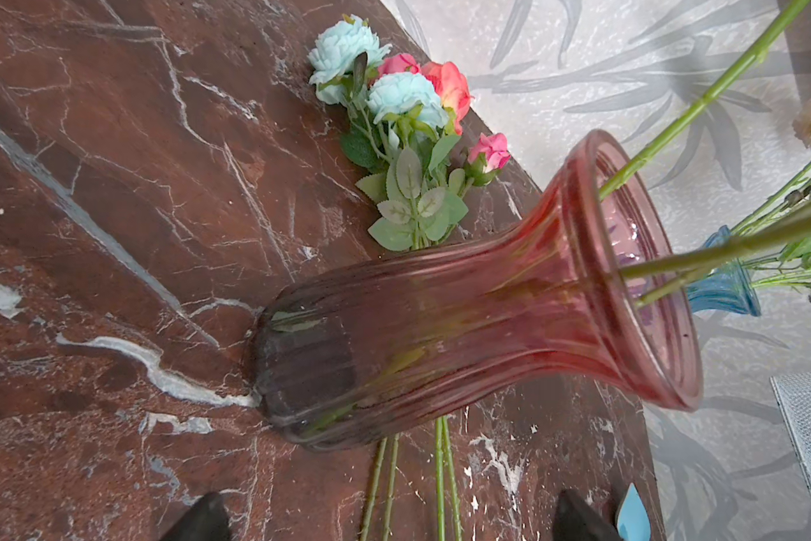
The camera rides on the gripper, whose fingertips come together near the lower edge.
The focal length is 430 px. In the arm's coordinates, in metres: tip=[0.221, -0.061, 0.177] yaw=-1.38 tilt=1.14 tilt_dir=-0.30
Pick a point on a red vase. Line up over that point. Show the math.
Red vase: pixel (386, 343)
Spot straight below the gripper: (125, 514)
Offset right in the image ≈ 0.060 m
Offset up in the image ≈ 0.065 m
Image right, in the arm's axes = (cos(yaw), sin(yaw)) = (cos(-1.38), sin(-1.38)) = (0.190, -0.982)
Image up, in the arm's axes = (-sin(yaw), cos(yaw)) = (0.982, 0.190)
Move = offset right × image right + offset up × image up = 0.060 × (0.190, -0.982) + 0.065 × (0.982, 0.190) = (0.075, -0.047) m
Goal = tip + move = (0.221, -0.061) + (0.075, -0.047) = (0.296, -0.108) m
Distance to move = √(0.075² + (-0.047)²) = 0.089 m
Lined up before moving (within 0.02 m)? 0.089 ≥ 0.02, so no
